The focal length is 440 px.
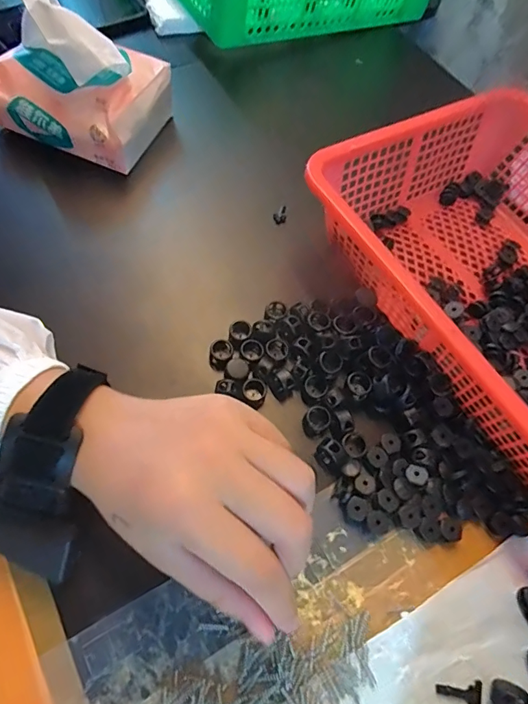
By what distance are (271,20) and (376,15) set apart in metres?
0.144

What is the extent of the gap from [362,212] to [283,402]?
0.181m

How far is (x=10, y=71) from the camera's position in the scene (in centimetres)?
35.3

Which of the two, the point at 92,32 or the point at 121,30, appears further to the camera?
the point at 121,30

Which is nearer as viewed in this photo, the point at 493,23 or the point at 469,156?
the point at 469,156

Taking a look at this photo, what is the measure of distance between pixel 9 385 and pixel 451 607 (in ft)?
0.895

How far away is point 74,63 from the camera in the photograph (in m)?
0.321

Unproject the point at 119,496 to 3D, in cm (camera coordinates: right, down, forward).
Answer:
(-6.6, 6.5, 19.7)

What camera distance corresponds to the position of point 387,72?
0.576 metres

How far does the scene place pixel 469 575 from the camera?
0.272 meters

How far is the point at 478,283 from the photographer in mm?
375

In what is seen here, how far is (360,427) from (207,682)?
0.171 metres

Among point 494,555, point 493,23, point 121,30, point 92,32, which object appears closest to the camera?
point 494,555

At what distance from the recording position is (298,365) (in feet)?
1.005

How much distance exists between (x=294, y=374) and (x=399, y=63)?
493 millimetres

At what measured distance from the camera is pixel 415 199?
0.405m

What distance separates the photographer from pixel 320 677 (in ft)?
0.781

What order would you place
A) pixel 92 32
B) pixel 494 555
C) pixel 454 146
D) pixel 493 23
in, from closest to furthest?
pixel 494 555
pixel 92 32
pixel 454 146
pixel 493 23

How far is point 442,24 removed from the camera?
0.610 meters

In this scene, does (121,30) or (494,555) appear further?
(121,30)

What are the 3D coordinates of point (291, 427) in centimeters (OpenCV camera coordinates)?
(1.7, 5.0, 30.3)

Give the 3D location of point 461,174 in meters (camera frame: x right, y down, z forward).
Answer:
(0.177, -0.162, 0.418)

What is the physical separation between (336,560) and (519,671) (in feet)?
0.357
